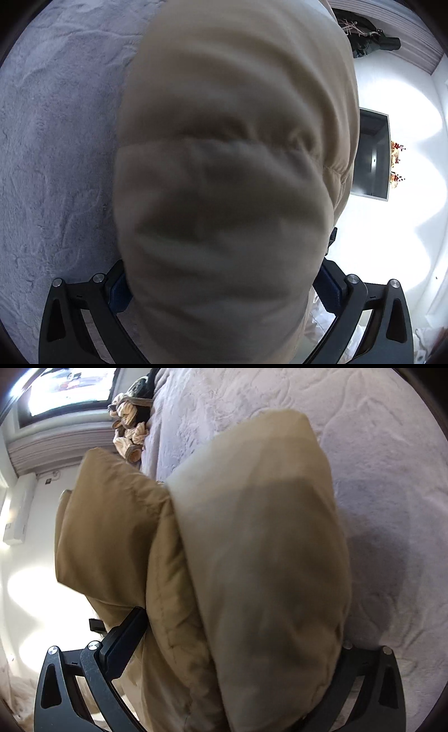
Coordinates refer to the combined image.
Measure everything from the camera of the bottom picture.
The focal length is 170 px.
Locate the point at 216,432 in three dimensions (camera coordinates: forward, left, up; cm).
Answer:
(13.8, 0.5, 12.3)

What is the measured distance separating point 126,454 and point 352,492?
3.225 ft

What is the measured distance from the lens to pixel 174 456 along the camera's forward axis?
0.841 feet

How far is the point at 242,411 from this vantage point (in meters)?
0.103

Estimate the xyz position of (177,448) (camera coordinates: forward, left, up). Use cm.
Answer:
(24.0, 7.4, 18.1)

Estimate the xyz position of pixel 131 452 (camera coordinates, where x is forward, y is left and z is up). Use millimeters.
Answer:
(688, 470, 542)

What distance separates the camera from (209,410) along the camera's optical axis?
144 mm

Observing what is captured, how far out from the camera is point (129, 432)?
2.074ft

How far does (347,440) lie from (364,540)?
4.5cm

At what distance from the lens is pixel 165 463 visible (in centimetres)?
30.7

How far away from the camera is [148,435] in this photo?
534 mm

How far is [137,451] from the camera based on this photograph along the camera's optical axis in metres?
0.699

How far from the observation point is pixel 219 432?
0.135 m

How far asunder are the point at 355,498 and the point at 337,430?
1.36 inches

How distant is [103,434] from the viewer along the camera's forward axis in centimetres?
114.5

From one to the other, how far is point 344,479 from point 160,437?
17.66 inches
